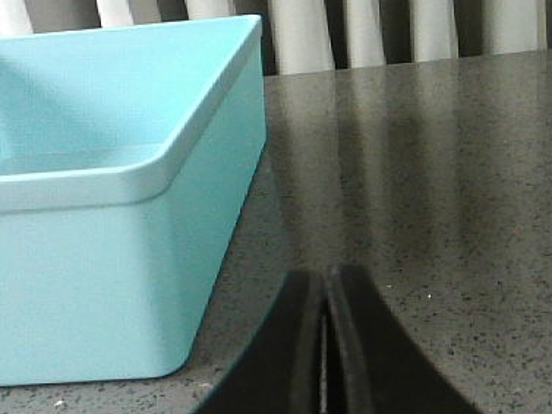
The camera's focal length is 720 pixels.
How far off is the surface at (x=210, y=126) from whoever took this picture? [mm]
386 millimetres.
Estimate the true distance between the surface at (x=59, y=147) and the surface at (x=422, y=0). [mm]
389 millimetres.
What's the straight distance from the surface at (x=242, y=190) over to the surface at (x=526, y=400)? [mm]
246 millimetres.
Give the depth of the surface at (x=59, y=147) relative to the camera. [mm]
619 millimetres.
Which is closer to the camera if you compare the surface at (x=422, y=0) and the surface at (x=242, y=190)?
The surface at (x=242, y=190).
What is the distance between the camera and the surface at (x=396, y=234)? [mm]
421 millimetres.
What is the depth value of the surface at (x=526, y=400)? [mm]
288 millimetres.
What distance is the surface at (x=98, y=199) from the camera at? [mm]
291 millimetres.
